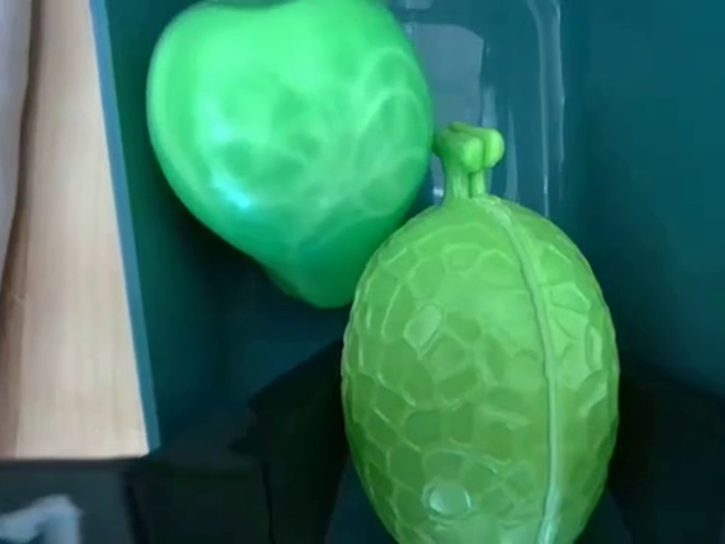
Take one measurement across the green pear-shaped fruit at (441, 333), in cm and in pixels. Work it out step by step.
Real size ≈ 4.2 cm
Edges: (346, 333), (613, 333)
Size in pixels = 613 − 346 = 267 px
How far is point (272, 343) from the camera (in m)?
0.116
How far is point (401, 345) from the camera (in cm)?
7.2
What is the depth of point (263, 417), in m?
0.067
